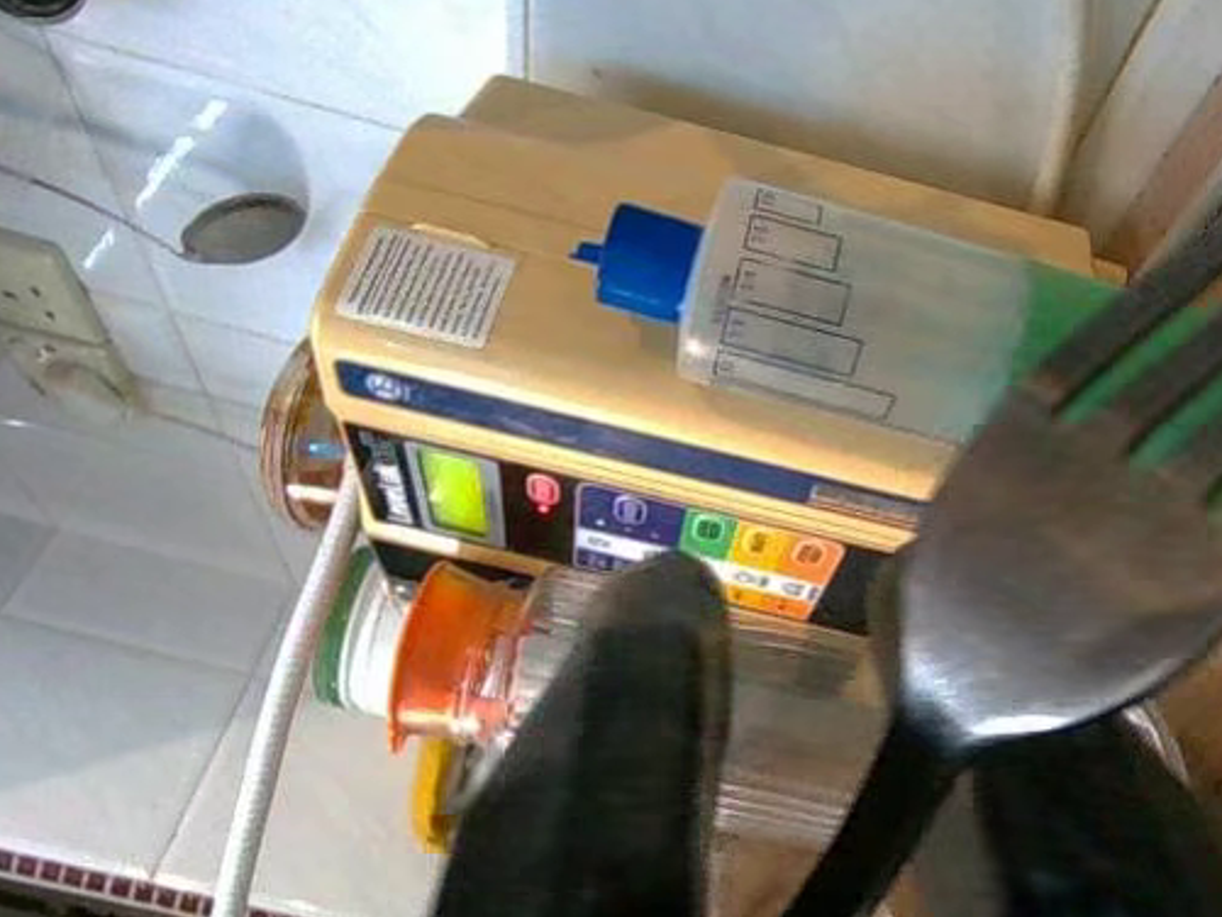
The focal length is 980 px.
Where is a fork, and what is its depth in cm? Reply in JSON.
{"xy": [1001, 657], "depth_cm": 7.0}
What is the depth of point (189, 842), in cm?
87.2
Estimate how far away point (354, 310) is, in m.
0.304
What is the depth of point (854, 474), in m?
0.312
